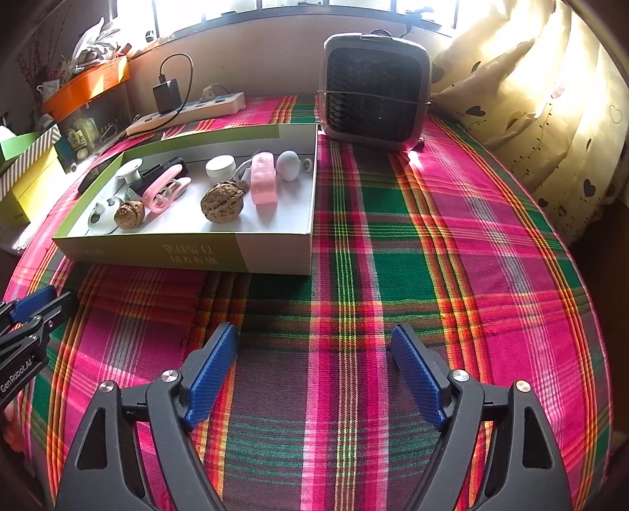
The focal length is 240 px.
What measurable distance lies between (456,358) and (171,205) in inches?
9.58

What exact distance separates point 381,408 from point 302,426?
3.8cm

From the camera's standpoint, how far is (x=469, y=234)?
16.7 centimetres

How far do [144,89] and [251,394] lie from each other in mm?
731

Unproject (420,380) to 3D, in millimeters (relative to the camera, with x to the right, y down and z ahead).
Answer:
(39, 42, 74)

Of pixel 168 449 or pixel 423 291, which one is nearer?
pixel 168 449

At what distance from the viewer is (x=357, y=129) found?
0.23 meters

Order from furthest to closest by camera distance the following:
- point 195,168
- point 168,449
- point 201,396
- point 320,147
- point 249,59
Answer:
point 249,59 → point 320,147 → point 195,168 → point 201,396 → point 168,449

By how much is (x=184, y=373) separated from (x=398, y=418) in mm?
96

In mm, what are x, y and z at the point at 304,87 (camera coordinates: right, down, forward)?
(-18, -383, 423)

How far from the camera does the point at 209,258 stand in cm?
13.3

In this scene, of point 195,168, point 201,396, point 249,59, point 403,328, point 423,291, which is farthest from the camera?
point 249,59

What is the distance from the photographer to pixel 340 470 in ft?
0.26

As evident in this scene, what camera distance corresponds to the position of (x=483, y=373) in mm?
102

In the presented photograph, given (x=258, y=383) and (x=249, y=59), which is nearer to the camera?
(x=258, y=383)

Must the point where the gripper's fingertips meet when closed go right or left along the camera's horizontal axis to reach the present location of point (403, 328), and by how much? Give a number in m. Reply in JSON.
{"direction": "right", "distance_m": 0.040}

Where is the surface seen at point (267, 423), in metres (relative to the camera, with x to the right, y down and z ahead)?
(-0.021, 0.074, 0.094)

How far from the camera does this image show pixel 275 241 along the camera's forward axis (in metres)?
0.12

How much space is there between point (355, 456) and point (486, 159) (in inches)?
15.32

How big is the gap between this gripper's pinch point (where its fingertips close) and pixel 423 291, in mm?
69

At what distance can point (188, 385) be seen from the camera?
0.07 meters

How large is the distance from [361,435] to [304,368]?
44mm

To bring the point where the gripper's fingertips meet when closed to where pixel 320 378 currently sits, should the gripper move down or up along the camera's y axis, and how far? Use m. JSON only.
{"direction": "down", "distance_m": 0.019}

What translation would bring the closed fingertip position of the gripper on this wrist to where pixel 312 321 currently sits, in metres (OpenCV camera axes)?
(-0.001, -0.006, -0.003)

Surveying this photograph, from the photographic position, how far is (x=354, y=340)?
0.391 ft

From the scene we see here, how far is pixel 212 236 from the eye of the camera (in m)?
0.12

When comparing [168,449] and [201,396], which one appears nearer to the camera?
[168,449]
